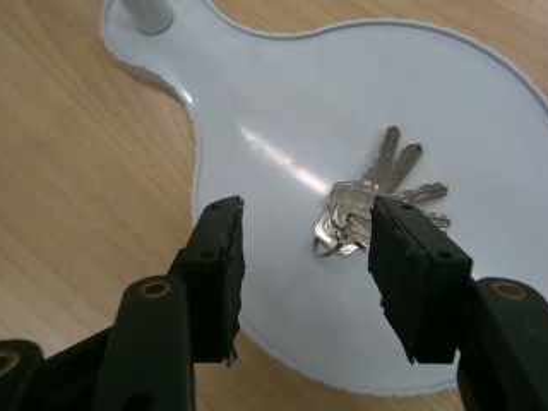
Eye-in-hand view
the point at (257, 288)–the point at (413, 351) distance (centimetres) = 9.5
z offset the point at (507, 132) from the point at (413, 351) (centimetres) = 8.8
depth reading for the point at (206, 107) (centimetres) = 18.0
